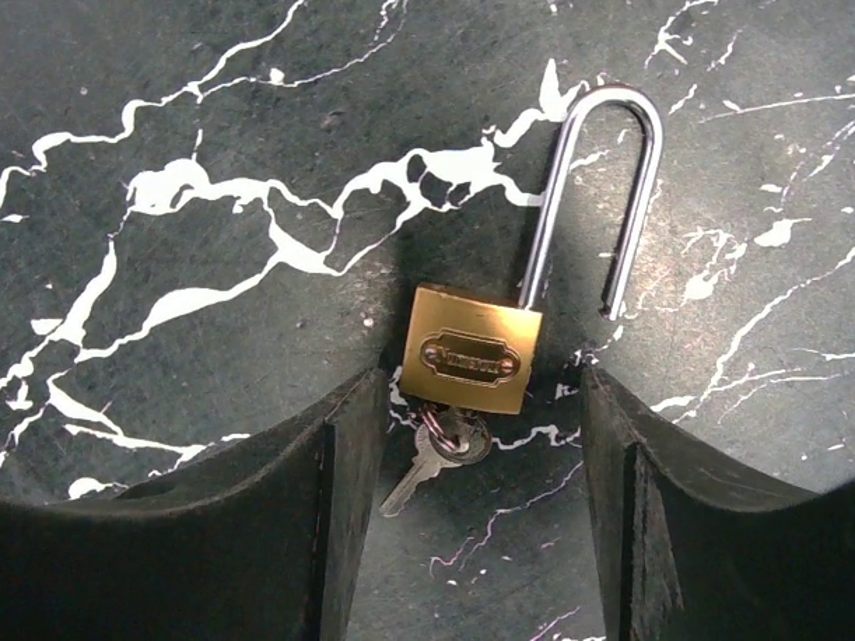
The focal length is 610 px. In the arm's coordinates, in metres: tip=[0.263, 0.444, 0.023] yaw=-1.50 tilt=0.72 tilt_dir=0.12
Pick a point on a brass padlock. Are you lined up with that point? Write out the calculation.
Brass padlock: pixel (472, 333)
Spot straight below the gripper: (479, 383)
Error right in the picture ≈ -0.001 m
Error up in the picture ≈ 0.013 m
Picture right, in the arm's axes = (cos(yaw), sin(yaw)) = (cos(-1.50), sin(-1.50)) = (0.071, -0.997)
Picture up, in the arm's axes = (-sin(yaw), cos(yaw)) = (0.997, 0.071)
Move = error right * picture right + error up * picture up = -0.001 * (0.071, -0.997) + 0.013 * (0.997, 0.071) = (0.013, 0.002) m
New position = tip + move = (0.263, 0.444) + (0.013, 0.002) = (0.276, 0.446) m
Length of the move = sqrt(0.013^2 + 0.002^2) = 0.013 m
Lined up (within 0.02 m)? 0.013 < 0.02, so yes
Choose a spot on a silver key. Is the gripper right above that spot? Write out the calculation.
Silver key: pixel (430, 462)
Spot straight below the gripper: (479, 383)
Error right in the picture ≈ -0.014 m
Error up in the picture ≈ -0.023 m
Picture right, in the arm's axes = (cos(yaw), sin(yaw)) = (cos(-1.50), sin(-1.50)) = (0.071, -0.997)
Picture up, in the arm's axes = (-sin(yaw), cos(yaw)) = (0.997, 0.071)
Move = error right * picture right + error up * picture up = -0.014 * (0.071, -0.997) + (-0.023) * (0.997, 0.071) = (-0.024, 0.012) m
New position = tip + move = (0.263, 0.444) + (-0.024, 0.012) = (0.239, 0.456) m
Length of the move = sqrt((-0.024)^2 + 0.012^2) = 0.027 m
Lined up (within 0.02 m)? 0.027 >= 0.02, so no
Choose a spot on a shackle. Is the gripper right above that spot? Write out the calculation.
Shackle: pixel (623, 95)
Spot straight below the gripper: (479, 383)
Error right in the picture ≈ 0.034 m
Error up in the picture ≈ 0.068 m
Picture right, in the arm's axes = (cos(yaw), sin(yaw)) = (cos(-1.50), sin(-1.50)) = (0.071, -0.997)
Picture up, in the arm's axes = (-sin(yaw), cos(yaw)) = (0.997, 0.071)
Move = error right * picture right + error up * picture up = 0.034 * (0.071, -0.997) + 0.068 * (0.997, 0.071) = (0.070, -0.029) m
New position = tip + move = (0.263, 0.444) + (0.070, -0.029) = (0.333, 0.415) m
Length of the move = sqrt(0.070^2 + (-0.029)^2) = 0.076 m
Lined up (within 0.02 m)? 0.076 >= 0.02, so no
